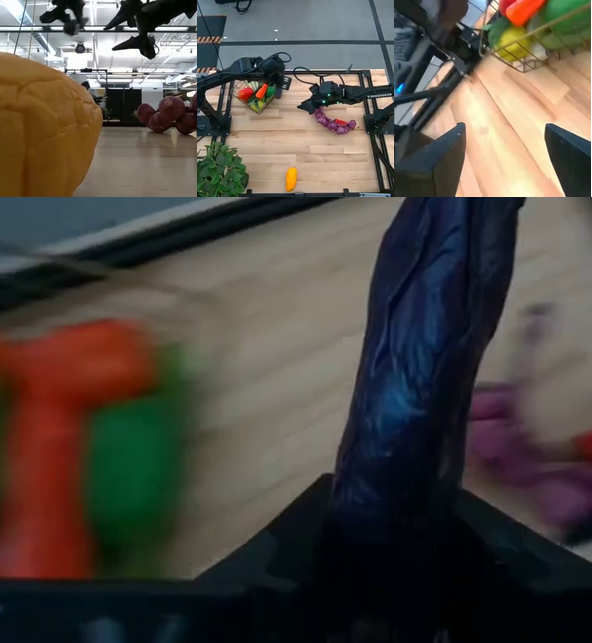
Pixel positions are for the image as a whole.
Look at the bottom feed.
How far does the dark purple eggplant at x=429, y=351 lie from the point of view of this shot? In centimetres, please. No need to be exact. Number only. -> 7
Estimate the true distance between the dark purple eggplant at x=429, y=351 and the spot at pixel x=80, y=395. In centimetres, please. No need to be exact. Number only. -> 24
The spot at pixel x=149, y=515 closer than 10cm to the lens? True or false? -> false
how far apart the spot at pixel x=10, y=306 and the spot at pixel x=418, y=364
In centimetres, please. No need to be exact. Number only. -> 39
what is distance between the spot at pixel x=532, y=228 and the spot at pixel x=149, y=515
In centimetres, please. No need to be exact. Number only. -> 50
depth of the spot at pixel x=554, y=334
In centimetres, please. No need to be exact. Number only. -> 46
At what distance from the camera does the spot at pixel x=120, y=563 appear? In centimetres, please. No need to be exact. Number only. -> 28
